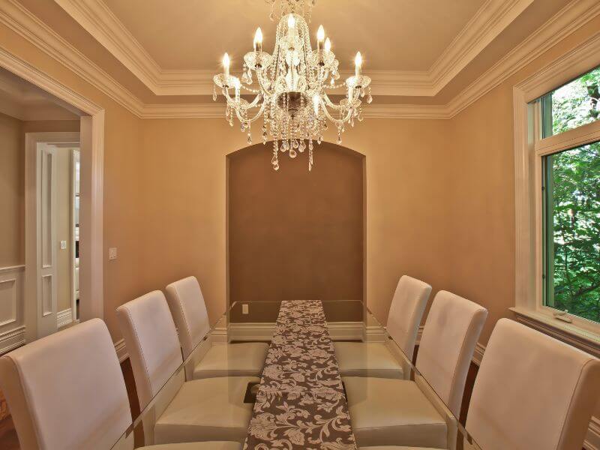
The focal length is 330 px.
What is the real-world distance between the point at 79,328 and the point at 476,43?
3.04 meters

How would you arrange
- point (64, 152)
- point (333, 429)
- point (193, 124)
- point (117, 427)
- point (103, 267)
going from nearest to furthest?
point (333, 429), point (117, 427), point (103, 267), point (193, 124), point (64, 152)

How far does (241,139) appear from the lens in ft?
11.7

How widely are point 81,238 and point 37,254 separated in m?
1.42

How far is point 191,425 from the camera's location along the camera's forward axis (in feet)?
4.20

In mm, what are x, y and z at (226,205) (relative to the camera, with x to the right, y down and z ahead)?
(-789, -214, 3588)

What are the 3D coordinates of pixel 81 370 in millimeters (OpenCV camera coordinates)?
(-736, 489, 1120)

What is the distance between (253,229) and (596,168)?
3087mm

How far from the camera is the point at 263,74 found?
197cm

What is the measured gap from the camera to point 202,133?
139 inches

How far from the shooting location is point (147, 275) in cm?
354

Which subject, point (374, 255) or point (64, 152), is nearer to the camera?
point (374, 255)

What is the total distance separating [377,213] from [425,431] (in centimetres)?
252

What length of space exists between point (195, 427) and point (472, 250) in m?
2.83

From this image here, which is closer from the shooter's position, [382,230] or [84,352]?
[84,352]

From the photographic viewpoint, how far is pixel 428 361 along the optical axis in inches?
68.9

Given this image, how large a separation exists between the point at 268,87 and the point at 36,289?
3.52 m

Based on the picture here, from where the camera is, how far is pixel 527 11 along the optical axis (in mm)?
2016

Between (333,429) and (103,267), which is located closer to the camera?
(333,429)

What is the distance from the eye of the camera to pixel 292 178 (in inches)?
156

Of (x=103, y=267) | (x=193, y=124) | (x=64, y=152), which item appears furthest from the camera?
(x=64, y=152)

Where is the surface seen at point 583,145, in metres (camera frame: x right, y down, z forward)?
(1.78, -0.50, 2.09)

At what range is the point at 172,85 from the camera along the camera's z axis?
10.5ft
